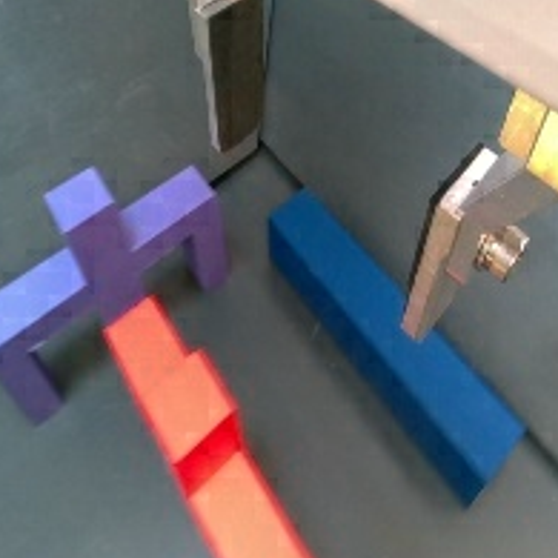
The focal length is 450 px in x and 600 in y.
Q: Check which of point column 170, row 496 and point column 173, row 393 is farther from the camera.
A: Point column 170, row 496.
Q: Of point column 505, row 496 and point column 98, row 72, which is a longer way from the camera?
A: Point column 98, row 72.
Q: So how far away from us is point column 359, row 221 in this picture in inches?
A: 14.2 inches.
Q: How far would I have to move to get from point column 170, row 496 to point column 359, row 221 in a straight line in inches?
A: 8.2 inches.
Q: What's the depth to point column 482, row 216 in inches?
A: 4.1 inches.
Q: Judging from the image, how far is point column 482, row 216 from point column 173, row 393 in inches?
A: 5.7 inches.
